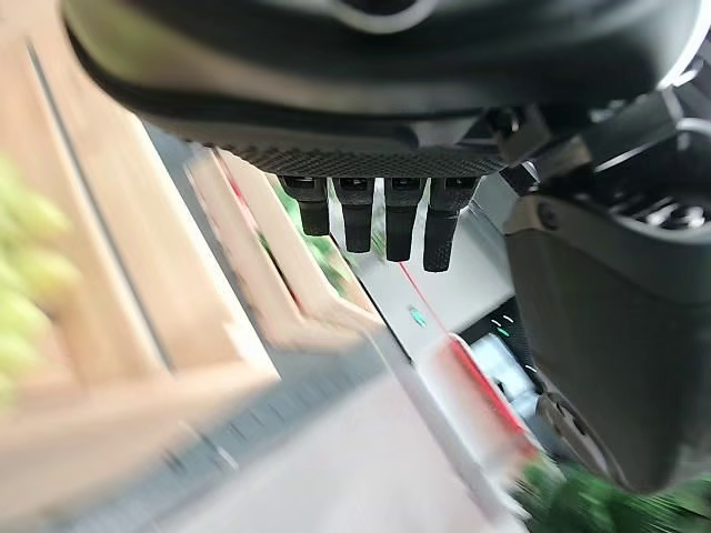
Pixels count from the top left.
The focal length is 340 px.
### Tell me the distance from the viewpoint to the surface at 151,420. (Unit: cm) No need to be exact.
16 centimetres.

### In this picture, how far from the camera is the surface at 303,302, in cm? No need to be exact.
53 centimetres.

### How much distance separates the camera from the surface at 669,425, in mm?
58 millimetres.

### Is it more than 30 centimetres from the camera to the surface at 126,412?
No.

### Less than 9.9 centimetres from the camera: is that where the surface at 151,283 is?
No.

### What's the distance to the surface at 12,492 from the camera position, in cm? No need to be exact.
14 centimetres.

